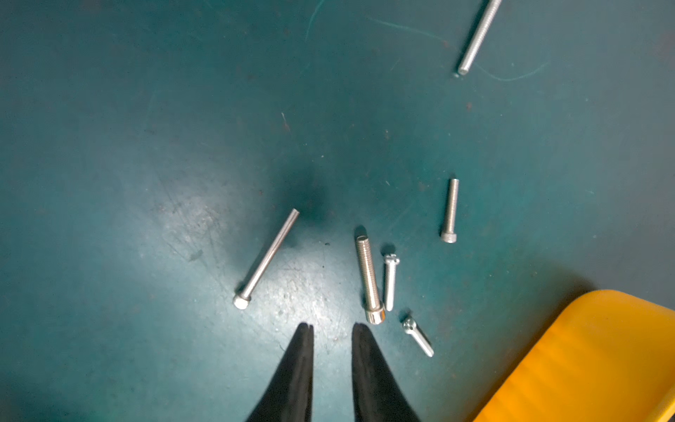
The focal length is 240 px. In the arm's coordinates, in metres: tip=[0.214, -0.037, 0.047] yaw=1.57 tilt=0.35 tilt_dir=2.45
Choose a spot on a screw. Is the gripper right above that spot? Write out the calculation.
Screw: pixel (373, 306)
Where the gripper would land: (319, 287)
Error right in the image ≈ 0.031 m
Error up in the image ≈ -0.013 m
Image right, in the arm's axes = (cos(yaw), sin(yaw)) = (cos(1.57), sin(1.57)) = (0.001, 1.000)
Image up, in the arm's axes = (-sin(yaw), cos(yaw)) = (-1.000, 0.001)
Move = error right · image right + error up · image up = 0.031 · (0.001, 1.000) + (-0.013) · (-1.000, 0.001) = (0.013, 0.031) m
Target = tip + move = (0.214, -0.037) + (0.013, 0.031) = (0.227, -0.006) m
Length of the move = √(0.013² + 0.031²) = 0.034 m
Lined up (within 0.02 m)? 0.034 ≥ 0.02, so no
